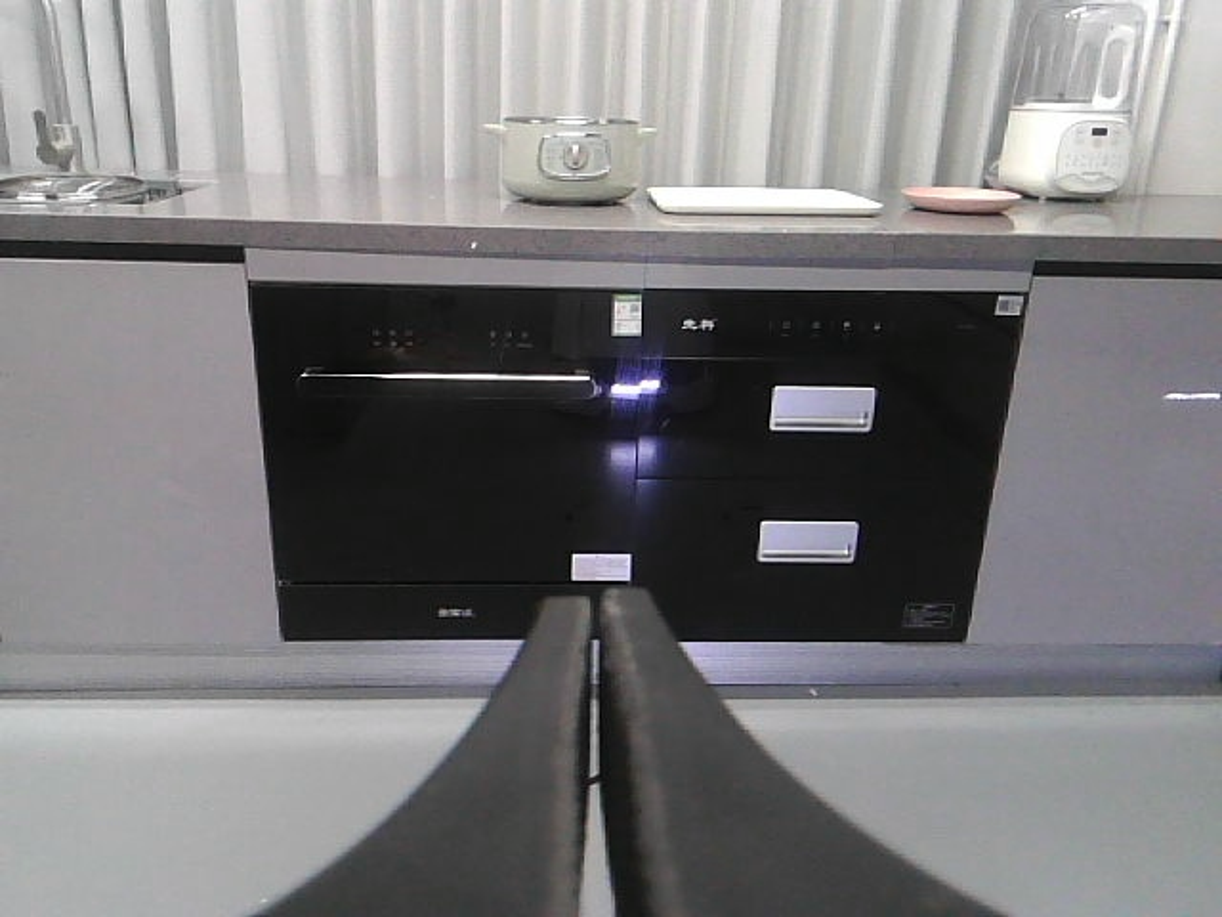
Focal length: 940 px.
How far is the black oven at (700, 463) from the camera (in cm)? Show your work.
Actual size ≈ 117.1 cm
Opposite edges: (266, 461), (996, 466)
Apparent size = √((996 - 266)² + (466 - 461)²) = 730 px
Depth = focal length · actual size / apparent size = 940 · 117.1 / 730 = 150.8 cm
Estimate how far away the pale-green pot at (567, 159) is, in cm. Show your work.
Actual size ≈ 25.1 cm
Opposite edges: (500, 157), (645, 163)
Apparent size = √((645 - 500)² + (163 - 157)²) = 145 px
Depth = focal length · actual size / apparent size = 940 · 25.1 / 145 = 162.7 cm
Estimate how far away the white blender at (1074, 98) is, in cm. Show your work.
Actual size ≈ 24.5 cm
Opposite edges: (1014, 89), (1135, 107)
Apparent size = √((1135 - 1014)² + (107 - 89)²) = 122 px
Depth = focal length · actual size / apparent size = 940 · 24.5 / 122 = 188.8 cm
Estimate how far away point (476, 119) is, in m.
1.982
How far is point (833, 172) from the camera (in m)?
2.019
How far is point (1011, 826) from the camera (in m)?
1.375
